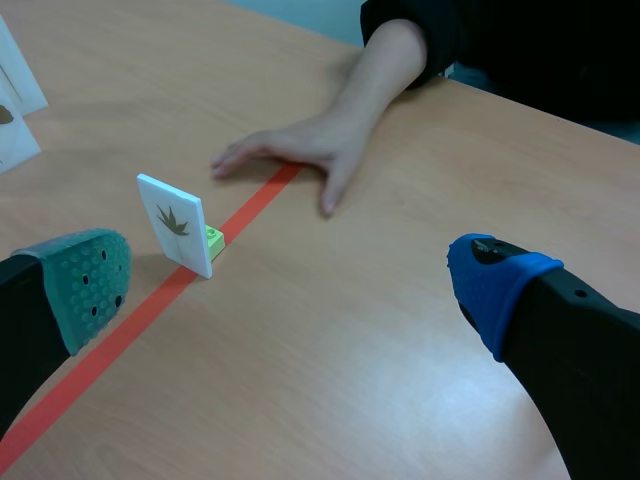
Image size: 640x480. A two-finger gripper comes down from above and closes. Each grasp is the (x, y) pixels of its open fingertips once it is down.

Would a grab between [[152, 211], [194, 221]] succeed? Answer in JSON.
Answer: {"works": false, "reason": "too_narrow"}

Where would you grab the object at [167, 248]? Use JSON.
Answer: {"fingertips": [[133, 197], [216, 236]]}

